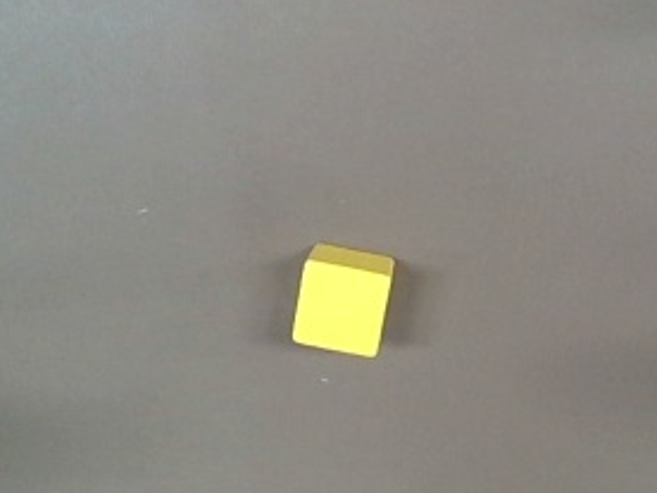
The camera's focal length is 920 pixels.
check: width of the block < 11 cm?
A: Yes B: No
A
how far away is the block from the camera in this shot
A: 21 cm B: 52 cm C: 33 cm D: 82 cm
B
